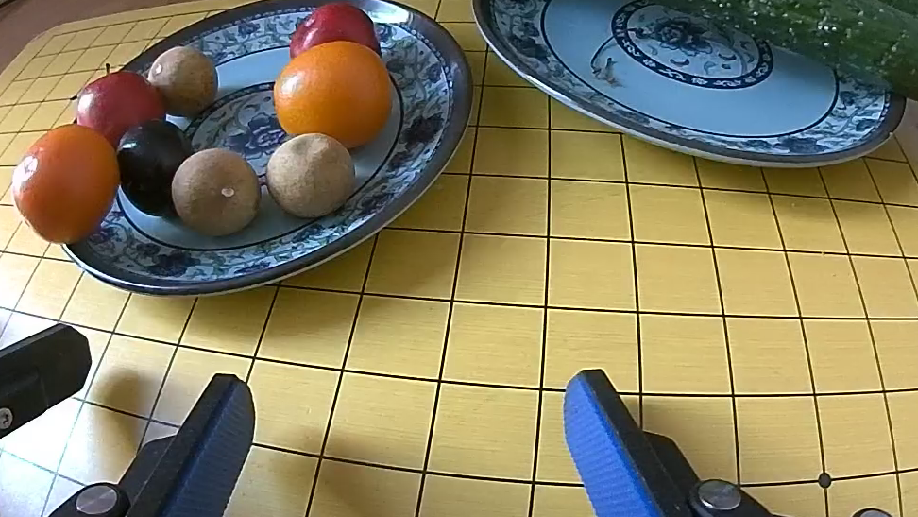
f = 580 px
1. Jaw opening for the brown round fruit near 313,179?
0.9 inches.
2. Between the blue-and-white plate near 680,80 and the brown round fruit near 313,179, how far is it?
5.2 inches.
